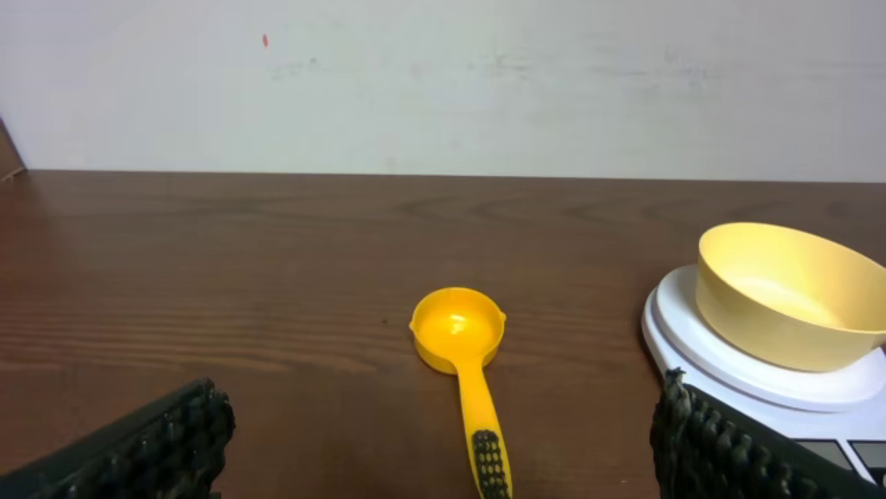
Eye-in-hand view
Question: does the gripper need to shift right to line up with the white scale at [823, 408]
Return a boolean.
Answer: True

Question: the depth at the yellow scoop at [457, 325], in m?
Answer: 0.350 meters

Question: How much left-right adjustment before the fingers are lined up with the yellow scoop at [457, 325], in m?
Answer: Right 0.009 meters

Question: How far is the pale yellow bowl at [789, 290] from where the fingertips are, in m?
Answer: 0.344 meters

